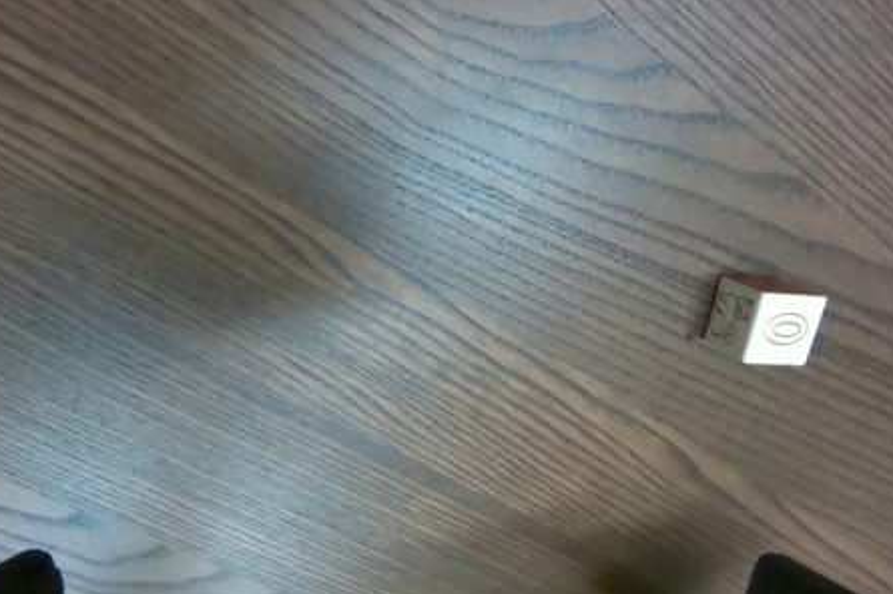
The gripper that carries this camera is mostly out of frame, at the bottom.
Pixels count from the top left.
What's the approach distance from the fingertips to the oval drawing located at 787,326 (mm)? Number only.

173

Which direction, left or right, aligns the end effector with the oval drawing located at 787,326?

right

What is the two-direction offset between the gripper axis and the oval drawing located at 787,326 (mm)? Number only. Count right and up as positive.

(161, -32)

